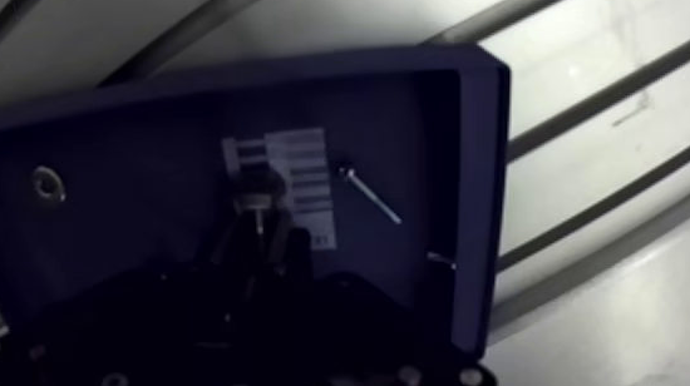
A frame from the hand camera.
the point at (395, 44) z-depth (mm):
157
the point at (161, 222) z distance from camera (mm):
179
the point at (335, 73) camera range (mm):
130
